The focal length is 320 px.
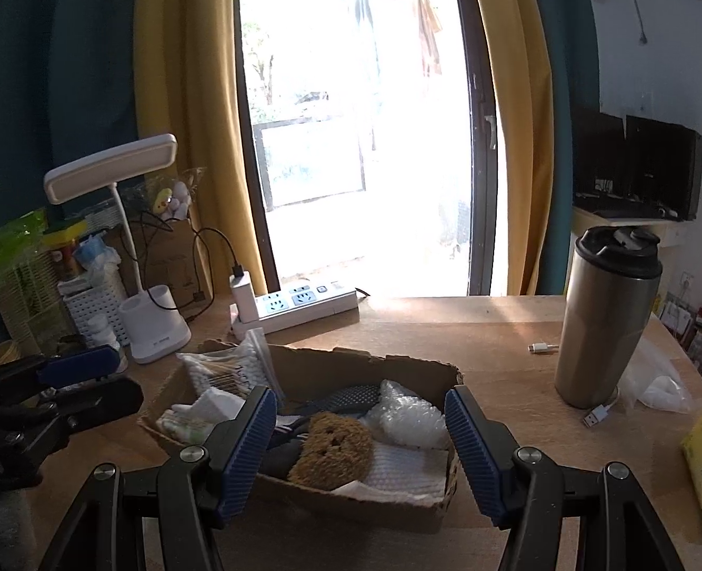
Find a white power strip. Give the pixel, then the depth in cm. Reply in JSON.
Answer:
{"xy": [302, 300], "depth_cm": 46.9}

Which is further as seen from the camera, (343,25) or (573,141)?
(573,141)

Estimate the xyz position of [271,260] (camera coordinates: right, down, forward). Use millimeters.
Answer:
(-209, -67, 840)

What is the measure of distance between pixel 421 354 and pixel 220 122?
50.3 cm

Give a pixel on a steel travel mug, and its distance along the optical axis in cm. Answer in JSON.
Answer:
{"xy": [610, 318], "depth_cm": 19.1}

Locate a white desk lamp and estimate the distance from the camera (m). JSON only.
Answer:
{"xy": [152, 324], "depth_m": 0.432}

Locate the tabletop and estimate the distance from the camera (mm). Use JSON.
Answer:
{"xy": [497, 329], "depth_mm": 404}

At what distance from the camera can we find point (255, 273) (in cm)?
65.5

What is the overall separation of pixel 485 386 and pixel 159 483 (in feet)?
1.10

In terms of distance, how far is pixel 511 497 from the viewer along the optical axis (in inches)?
2.38

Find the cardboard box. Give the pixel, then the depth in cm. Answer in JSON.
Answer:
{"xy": [342, 502], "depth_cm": 16.4}

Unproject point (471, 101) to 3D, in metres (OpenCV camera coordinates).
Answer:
(0.409, -0.644, 0.939)

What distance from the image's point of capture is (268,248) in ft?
2.71

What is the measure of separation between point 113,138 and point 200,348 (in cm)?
53.9

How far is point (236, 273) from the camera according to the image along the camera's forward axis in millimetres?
430

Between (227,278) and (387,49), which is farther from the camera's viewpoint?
(387,49)

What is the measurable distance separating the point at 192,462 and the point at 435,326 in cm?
39.3

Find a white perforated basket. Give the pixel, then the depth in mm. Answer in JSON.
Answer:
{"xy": [89, 297], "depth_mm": 387}

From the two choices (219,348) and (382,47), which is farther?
(382,47)

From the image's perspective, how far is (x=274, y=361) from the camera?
11.89 inches

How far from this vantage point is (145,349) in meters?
0.41

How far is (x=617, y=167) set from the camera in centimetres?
108.2

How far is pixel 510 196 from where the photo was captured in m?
0.79
